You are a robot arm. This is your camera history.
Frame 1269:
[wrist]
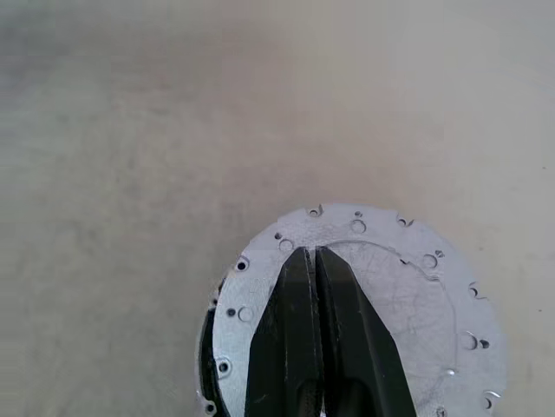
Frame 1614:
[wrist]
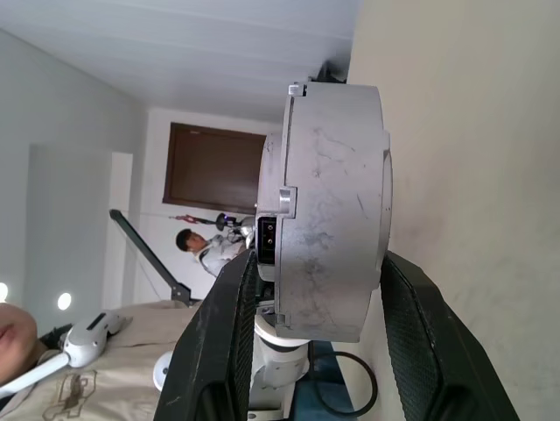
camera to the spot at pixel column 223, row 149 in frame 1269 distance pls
Approx. 19.0 cm.
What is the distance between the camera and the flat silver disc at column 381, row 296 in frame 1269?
Approx. 9.4 cm.
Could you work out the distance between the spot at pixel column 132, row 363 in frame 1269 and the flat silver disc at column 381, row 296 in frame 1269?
Approx. 9.9 cm.
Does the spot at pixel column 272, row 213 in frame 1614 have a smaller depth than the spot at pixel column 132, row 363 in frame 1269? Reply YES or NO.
YES.
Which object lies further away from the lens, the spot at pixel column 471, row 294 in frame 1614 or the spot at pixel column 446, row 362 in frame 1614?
The spot at pixel column 471, row 294 in frame 1614.
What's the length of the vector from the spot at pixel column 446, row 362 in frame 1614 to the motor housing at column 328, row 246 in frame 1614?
Approx. 3.4 cm.
